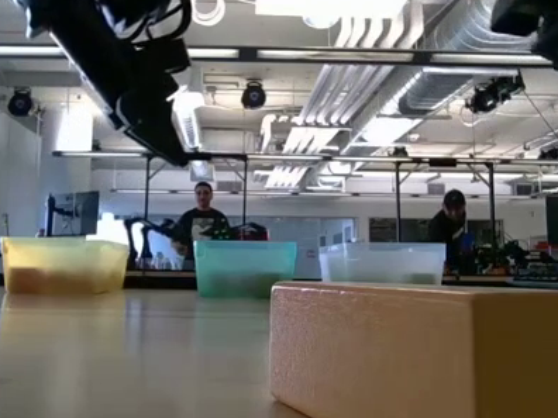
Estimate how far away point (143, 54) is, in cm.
50.0
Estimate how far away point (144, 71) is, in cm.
49.7
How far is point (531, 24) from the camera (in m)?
0.306
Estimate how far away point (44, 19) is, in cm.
46.4
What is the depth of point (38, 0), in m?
0.485
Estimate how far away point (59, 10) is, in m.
0.465
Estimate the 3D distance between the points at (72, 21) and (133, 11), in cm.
6.9
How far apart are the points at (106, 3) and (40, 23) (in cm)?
7.6
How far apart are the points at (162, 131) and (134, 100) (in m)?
0.078
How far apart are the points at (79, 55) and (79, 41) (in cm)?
1.4
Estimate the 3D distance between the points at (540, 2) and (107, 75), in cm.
38.1
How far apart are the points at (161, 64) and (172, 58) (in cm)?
1.4
